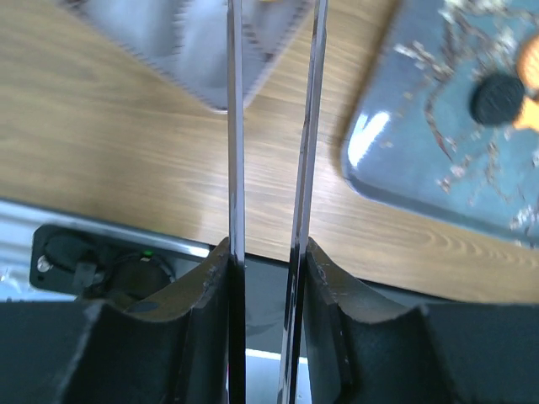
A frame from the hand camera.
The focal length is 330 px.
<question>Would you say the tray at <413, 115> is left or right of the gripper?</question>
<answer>Right</answer>
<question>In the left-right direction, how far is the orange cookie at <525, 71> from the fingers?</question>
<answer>Right 22.5 centimeters</answer>
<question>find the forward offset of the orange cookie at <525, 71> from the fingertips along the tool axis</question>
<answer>About 19.0 centimeters</answer>
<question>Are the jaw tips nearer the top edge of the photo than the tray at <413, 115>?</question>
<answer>No</answer>
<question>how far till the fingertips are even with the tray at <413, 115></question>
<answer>About 17.4 centimeters</answer>
